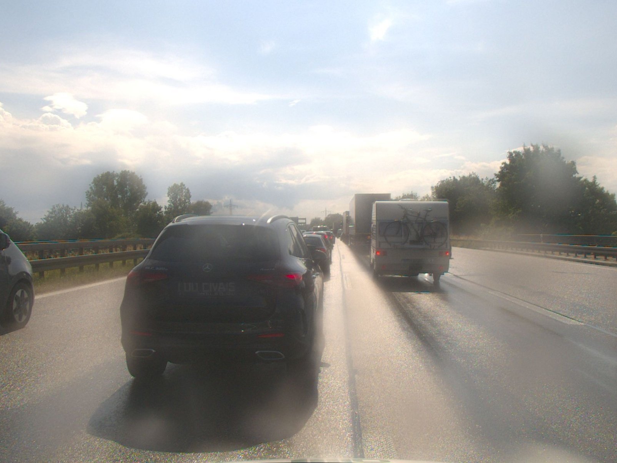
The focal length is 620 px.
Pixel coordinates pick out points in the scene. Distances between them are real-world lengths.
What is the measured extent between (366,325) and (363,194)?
113ft

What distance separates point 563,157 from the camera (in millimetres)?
56426

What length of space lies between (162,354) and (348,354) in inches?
115

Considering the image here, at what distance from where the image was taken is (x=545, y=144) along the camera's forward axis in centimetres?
5572

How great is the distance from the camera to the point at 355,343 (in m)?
8.55

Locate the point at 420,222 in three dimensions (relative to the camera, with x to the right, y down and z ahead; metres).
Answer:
(3.20, -0.23, 17.79)

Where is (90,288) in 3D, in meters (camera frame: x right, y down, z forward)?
(-5.94, 1.46, 16.95)

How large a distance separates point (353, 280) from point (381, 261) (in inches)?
74.4

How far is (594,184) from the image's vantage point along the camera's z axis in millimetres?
55994

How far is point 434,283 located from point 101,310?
9.88 meters

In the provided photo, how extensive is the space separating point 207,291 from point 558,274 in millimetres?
19594

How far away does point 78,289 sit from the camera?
53.3 ft

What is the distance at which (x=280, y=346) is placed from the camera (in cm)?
532

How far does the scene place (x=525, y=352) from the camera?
797 cm

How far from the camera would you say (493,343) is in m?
8.54

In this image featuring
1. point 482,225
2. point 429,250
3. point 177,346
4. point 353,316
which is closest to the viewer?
point 177,346

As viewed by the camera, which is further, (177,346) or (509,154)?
(509,154)

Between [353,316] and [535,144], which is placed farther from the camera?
[535,144]

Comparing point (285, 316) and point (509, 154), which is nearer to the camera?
point (285, 316)

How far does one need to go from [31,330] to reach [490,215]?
70.8 meters

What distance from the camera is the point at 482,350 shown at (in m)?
8.16

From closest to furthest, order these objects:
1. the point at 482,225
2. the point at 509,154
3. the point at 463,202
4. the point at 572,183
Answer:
the point at 572,183 → the point at 509,154 → the point at 482,225 → the point at 463,202

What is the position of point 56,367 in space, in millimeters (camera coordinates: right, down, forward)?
(-2780, 1430, 6866)
